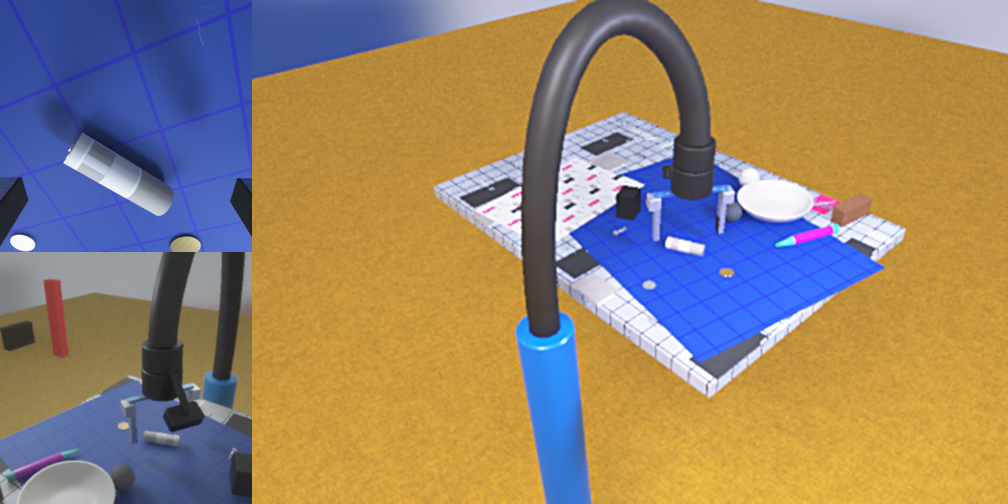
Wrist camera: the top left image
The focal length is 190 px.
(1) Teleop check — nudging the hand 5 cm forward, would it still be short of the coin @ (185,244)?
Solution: No.
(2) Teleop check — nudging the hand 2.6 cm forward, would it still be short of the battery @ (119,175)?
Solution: No.
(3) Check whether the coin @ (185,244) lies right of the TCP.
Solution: Yes.
